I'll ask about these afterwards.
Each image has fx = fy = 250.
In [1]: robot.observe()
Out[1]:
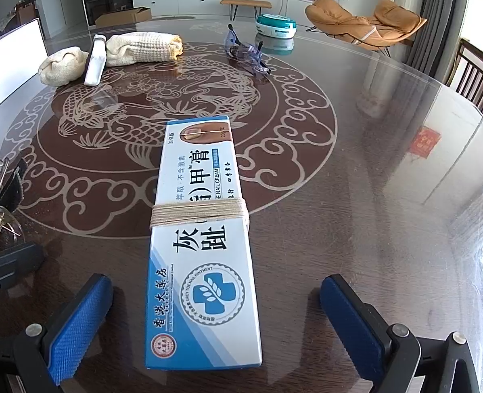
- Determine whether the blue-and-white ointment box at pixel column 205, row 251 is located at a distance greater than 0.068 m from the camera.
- yep
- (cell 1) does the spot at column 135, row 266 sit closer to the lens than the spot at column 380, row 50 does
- yep
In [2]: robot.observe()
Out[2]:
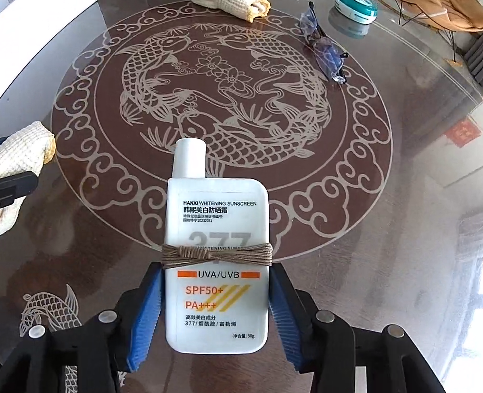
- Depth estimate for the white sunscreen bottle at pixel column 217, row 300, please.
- 0.11 m from the camera.
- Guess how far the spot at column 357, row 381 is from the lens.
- Close to 0.14 m.
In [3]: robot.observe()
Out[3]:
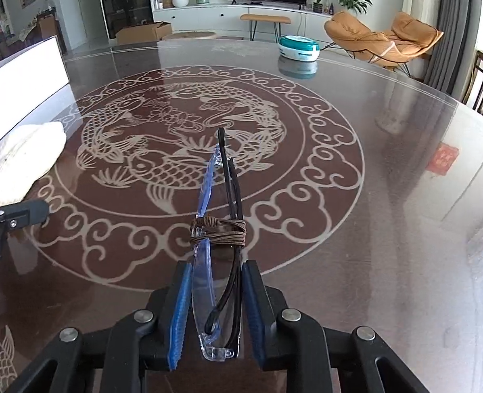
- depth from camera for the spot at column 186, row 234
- Roughly 0.14 m from the viewpoint.
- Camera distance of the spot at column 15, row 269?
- Looks like 0.12 m.
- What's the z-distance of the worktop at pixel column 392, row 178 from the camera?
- 0.19 m.
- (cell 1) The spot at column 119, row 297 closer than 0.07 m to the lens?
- nope
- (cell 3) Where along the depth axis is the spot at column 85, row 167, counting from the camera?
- About 0.18 m.
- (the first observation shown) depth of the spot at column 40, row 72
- Its depth is about 0.20 m.
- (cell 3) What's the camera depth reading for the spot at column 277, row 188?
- 0.17 m.
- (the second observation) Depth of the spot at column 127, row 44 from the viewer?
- It's 0.23 m away.
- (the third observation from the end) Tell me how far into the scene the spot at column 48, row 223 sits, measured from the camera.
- Estimated at 0.12 m.
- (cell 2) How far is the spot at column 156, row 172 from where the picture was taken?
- Looks like 0.18 m.
